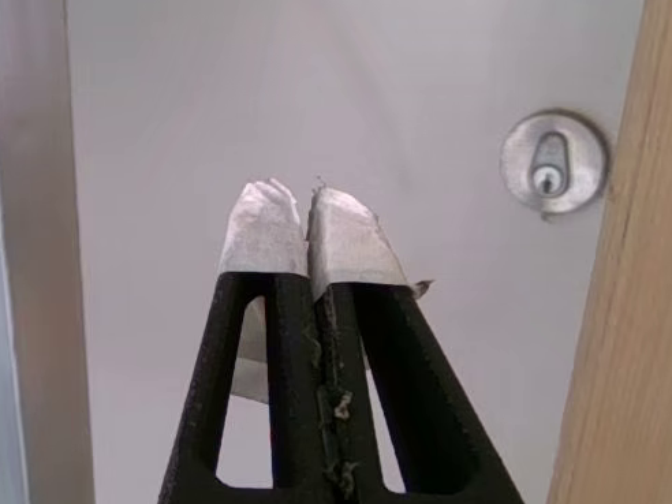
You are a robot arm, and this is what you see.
Q1. Need depth of the spot at [392, 47] from the camera. [centimetres] No need to be exact. Return JSON.
A1. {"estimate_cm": 45}

Q2. The spot at [545, 308] — depth? [centimetres] No need to be exact. Return JSON.
A2. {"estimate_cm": 45}

Q3. Need depth of the spot at [305, 126] from the camera. [centimetres] No need to be exact. Return JSON.
A3. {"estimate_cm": 48}

Q4. what is distance of the spot at [525, 370] to the camera
[centimetres] No need to be exact. Return JSON.
A4. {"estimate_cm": 47}

Q5. For this image, is the camera closer to the spot at [441, 133] or not, when compared with the spot at [120, 134]? Return JSON.
A5. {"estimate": true}

Q6. does the spot at [545, 276] exceed 88 centimetres in distance from the camera
Return JSON.
A6. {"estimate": false}

Q7. Tell me the distance between the spot at [392, 47] and the spot at [525, 370]. [centimetres] No need to be exact. Return JSON.
A7. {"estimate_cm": 18}

